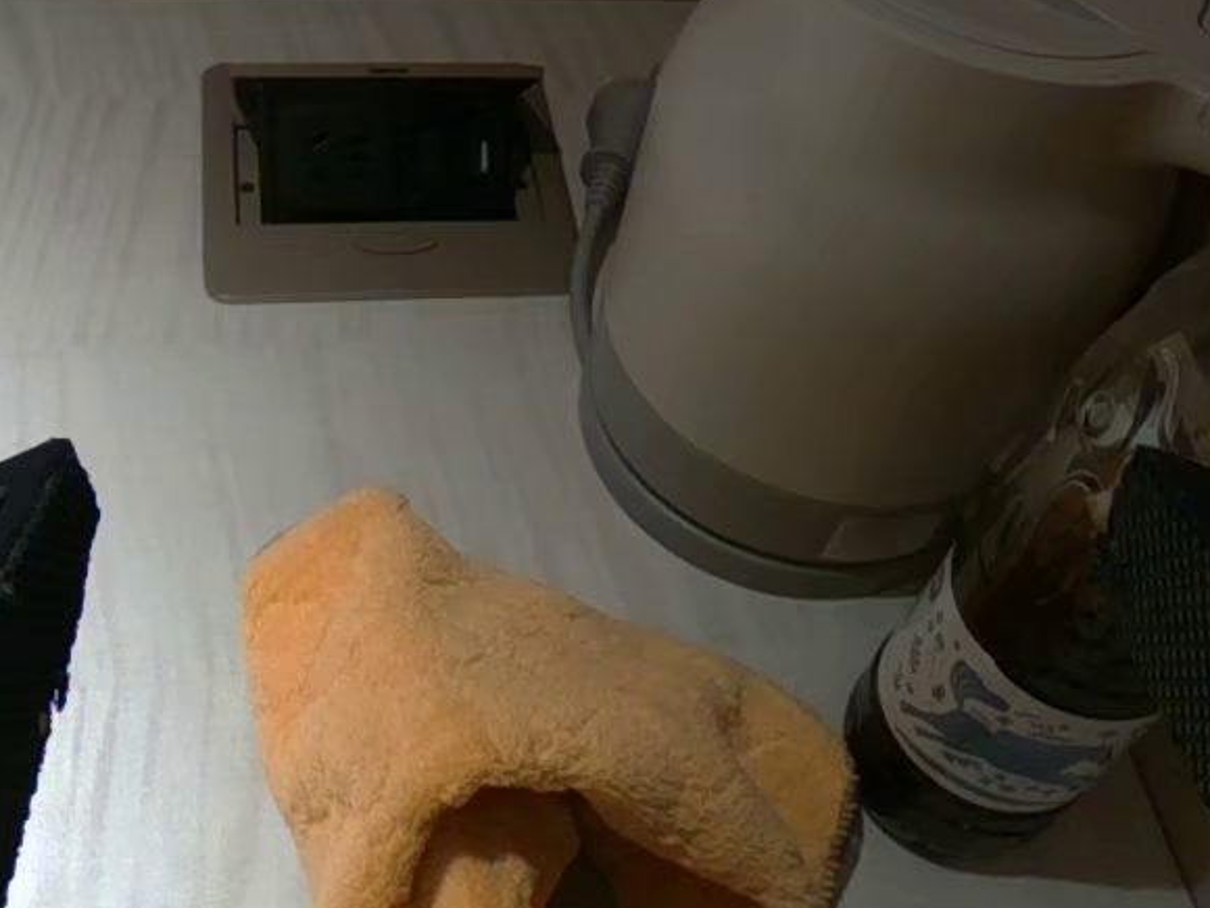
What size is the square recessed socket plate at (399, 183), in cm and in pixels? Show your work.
Physical size ≈ 13.7 cm
Opposite edges: (205, 183), (564, 183)
Apparent size = 564 - 205 = 359 px
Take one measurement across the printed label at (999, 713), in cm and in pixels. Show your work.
Physical size ≈ 5.9 cm
Opposite edges: (899, 629), (1088, 787)
Apparent size = √((1088 - 899)² + (787 - 629)²) = 246 px
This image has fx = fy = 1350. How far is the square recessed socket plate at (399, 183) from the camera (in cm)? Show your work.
Depth = focal length · physical size / apparent size = 1350 · 13.7 / 359 = 51.5 cm
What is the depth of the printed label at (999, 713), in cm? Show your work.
Depth = focal length · physical size / apparent size = 1350 · 5.9 / 246 = 32.4 cm
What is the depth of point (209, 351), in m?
0.459
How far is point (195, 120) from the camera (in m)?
0.525
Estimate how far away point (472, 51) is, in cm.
57.0
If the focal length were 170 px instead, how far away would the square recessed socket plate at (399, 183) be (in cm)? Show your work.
Depth = focal length · physical size / apparent size = 170 · 13.7 / 359 = 6.5 cm
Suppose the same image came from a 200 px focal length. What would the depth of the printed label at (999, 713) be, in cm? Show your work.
Depth = focal length · physical size / apparent size = 200 · 5.9 / 246 = 4.8 cm
